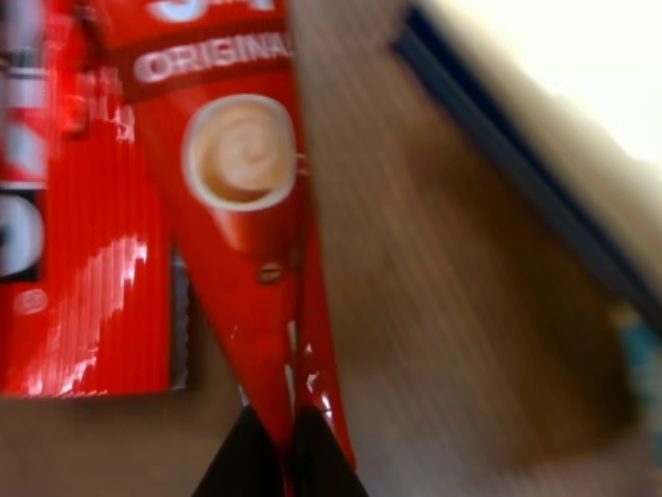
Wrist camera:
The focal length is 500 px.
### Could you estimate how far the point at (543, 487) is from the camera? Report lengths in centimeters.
approximately 11.2 cm

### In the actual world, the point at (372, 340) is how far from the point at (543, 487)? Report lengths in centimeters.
approximately 5.1 cm

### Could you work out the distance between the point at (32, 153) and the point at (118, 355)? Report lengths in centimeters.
approximately 3.5 cm

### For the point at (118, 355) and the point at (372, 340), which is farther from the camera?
the point at (372, 340)

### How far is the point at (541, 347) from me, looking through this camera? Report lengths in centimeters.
approximately 10.8 cm

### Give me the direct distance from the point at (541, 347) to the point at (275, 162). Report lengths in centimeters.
approximately 7.0 cm

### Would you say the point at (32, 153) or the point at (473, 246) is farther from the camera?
the point at (473, 246)

